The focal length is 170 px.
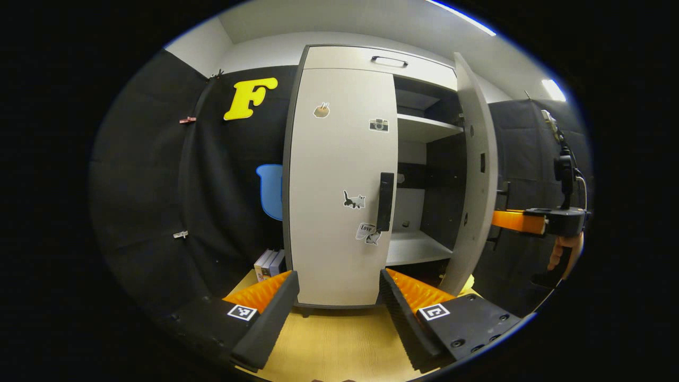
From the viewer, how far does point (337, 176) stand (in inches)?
15.41

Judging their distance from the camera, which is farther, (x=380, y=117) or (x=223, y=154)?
(x=223, y=154)

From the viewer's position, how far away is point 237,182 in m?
0.762

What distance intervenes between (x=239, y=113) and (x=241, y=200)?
1.764ft

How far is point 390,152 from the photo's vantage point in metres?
0.386

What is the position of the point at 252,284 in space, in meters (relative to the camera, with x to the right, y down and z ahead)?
(-0.432, 0.515, 0.655)

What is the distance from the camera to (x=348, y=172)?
1.282 ft

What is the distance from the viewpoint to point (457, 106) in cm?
38.5

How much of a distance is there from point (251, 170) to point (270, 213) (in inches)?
10.63

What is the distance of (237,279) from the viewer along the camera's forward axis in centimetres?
81.5

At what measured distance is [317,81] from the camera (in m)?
0.362

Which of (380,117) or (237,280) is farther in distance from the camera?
(237,280)

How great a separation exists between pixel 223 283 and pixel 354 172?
1.133m

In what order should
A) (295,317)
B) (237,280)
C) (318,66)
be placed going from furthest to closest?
1. (237,280)
2. (295,317)
3. (318,66)

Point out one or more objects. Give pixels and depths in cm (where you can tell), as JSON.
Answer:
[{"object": "dark vertical handle", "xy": [385, 201], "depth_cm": 36.3}, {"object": "wooden table", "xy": [329, 345]}, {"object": "shelves", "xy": [416, 246], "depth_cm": 53.5}]

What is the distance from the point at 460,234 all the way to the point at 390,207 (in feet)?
0.969

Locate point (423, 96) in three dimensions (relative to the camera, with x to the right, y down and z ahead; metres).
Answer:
(0.318, -0.410, 0.479)

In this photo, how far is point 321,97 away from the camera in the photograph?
36.8 centimetres
